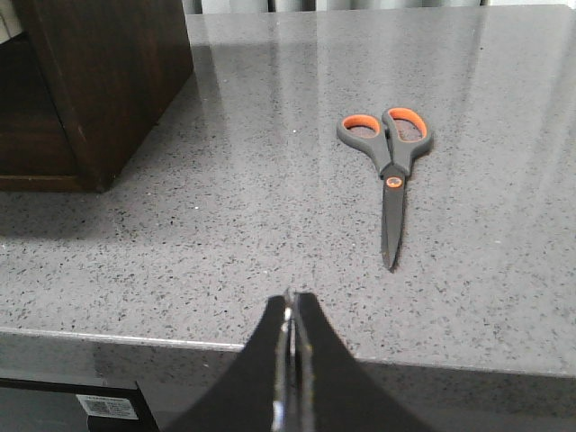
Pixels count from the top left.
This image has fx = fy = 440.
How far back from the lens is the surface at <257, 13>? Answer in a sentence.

Relative to the camera, the surface at <257, 13> sits at a depth of 745 mm.

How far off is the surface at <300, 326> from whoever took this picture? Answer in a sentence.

The surface at <300, 326> is at a depth of 93 mm.

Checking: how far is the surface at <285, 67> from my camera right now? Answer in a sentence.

Looking through the camera, the surface at <285, 67> is about 541 mm away.

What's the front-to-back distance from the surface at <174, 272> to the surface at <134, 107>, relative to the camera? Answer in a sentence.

Relative to the camera, the surface at <134, 107> is deeper than the surface at <174, 272> by 114 mm.

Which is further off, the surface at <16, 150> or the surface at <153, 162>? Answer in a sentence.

Of the surface at <16, 150> and the surface at <153, 162>, the one with the larger depth is the surface at <153, 162>.

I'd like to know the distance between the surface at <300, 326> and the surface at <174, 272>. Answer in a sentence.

The actual distance between the surface at <300, 326> and the surface at <174, 272> is close to 194 mm.

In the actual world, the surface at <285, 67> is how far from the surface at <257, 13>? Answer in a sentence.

The surface at <257, 13> lies at a distance from the surface at <285, 67> of about 261 mm.

